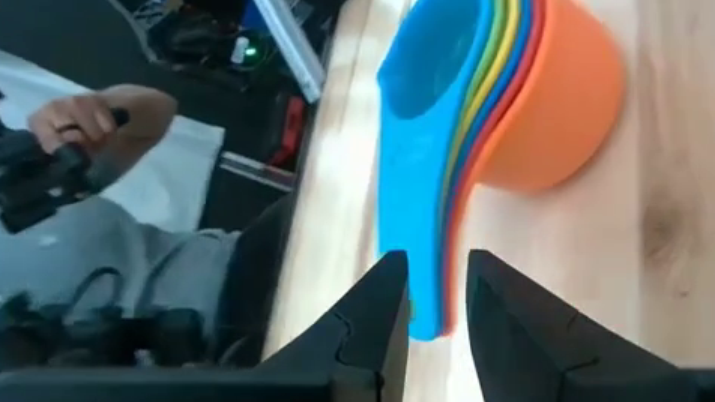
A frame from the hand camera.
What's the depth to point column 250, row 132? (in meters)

1.997

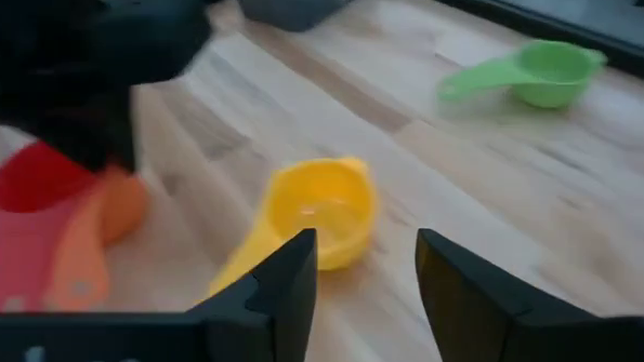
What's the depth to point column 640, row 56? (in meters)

0.319

